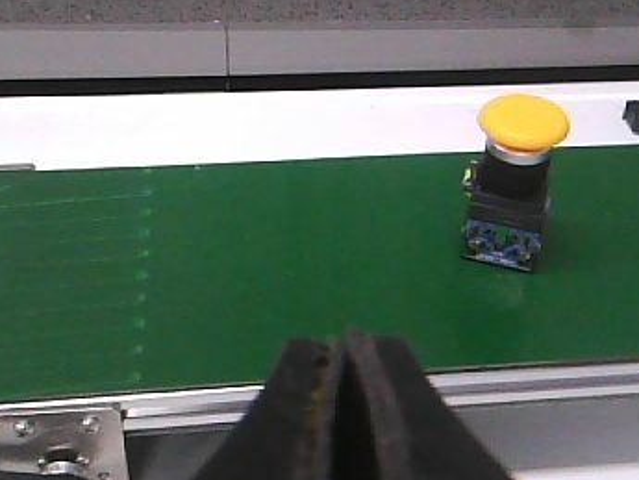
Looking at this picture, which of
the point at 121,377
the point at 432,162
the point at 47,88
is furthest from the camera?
the point at 47,88

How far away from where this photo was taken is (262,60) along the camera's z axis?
646 millimetres

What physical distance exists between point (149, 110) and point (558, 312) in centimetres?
34.7

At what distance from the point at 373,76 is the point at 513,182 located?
292mm

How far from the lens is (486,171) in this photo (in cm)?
39.5

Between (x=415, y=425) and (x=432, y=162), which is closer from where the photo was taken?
(x=415, y=425)

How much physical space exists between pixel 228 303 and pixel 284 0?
281 millimetres

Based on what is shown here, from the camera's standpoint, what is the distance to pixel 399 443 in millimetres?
89

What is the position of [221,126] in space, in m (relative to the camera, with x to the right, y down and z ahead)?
(-0.067, -0.077, 0.619)

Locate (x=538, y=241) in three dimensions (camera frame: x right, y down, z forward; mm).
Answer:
(97, 1, 401)

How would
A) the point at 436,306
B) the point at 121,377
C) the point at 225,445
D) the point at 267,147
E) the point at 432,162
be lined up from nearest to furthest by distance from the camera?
1. the point at 225,445
2. the point at 121,377
3. the point at 436,306
4. the point at 432,162
5. the point at 267,147

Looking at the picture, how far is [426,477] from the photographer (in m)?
0.082

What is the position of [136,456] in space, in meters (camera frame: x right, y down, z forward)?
(-0.082, 0.097, 0.417)

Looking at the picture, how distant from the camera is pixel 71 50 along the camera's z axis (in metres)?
0.628

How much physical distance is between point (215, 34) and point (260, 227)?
240mm

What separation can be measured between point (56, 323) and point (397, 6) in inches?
13.45

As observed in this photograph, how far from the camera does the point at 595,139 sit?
61.8cm

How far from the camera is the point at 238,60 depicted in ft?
2.114

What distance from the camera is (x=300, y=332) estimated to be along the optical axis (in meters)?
0.387

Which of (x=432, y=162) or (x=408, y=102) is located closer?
(x=432, y=162)

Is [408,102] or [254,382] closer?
[254,382]

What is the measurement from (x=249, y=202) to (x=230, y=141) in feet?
0.543

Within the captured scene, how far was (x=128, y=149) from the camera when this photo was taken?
23.48 inches
